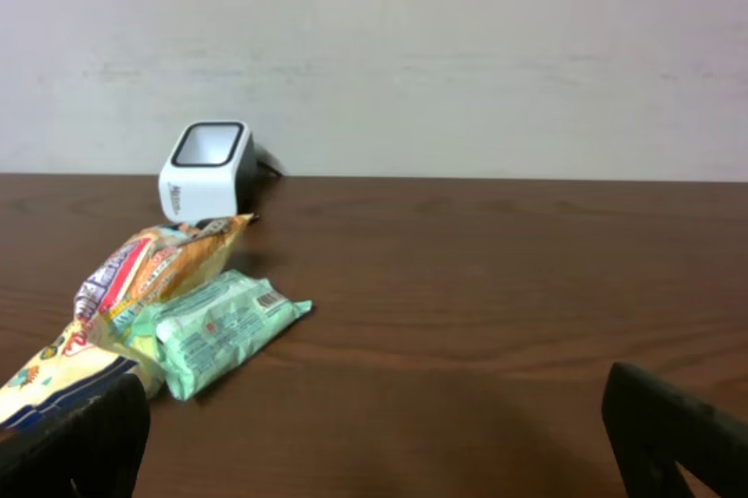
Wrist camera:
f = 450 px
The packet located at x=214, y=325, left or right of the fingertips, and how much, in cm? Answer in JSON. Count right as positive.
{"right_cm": -10.7}
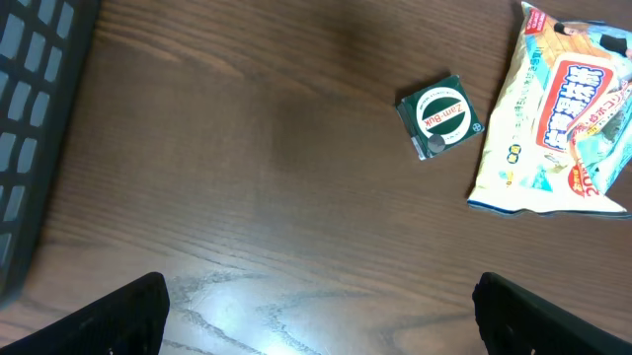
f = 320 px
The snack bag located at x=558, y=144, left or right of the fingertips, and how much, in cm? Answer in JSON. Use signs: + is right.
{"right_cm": 21.7}
